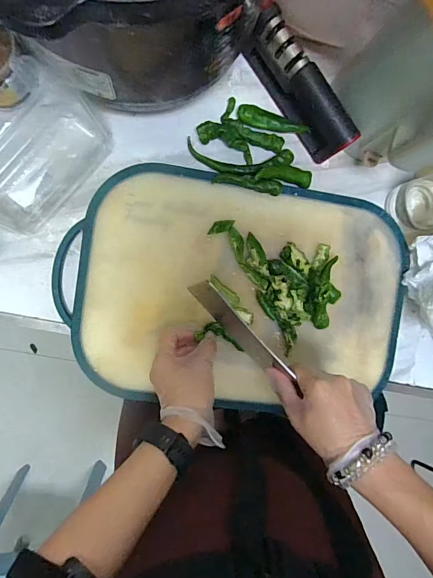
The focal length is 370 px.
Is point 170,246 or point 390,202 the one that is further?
point 390,202

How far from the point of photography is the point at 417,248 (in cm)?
51.0

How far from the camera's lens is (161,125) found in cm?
49.6

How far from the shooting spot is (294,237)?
50.3 centimetres

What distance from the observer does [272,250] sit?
1.629ft

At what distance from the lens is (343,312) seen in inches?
20.31

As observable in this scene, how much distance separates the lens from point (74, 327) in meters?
0.478

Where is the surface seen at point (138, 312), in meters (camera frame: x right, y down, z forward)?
(-0.100, 0.030, 0.482)

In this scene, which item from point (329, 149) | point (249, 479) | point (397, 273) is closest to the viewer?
point (249, 479)

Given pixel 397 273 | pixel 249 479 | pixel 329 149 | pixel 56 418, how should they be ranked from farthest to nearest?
pixel 56 418 → pixel 397 273 → pixel 329 149 → pixel 249 479

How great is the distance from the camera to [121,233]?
0.475m

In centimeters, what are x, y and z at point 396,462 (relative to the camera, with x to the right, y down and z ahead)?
(16.2, 15.6, 33.6)

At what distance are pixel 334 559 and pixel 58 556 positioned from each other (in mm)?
238

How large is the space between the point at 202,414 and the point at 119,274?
0.204 meters

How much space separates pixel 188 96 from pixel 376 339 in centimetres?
41.9

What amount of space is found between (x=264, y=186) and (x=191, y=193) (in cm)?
9.3

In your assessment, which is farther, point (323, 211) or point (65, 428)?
point (65, 428)

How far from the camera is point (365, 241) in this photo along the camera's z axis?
52.0 cm

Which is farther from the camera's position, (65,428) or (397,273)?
(65,428)

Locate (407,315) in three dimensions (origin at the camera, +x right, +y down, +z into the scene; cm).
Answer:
(28.5, 3.9, 55.6)

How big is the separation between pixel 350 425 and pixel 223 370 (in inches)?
7.51

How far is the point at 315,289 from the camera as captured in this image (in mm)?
491

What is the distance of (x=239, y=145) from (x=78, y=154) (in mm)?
207
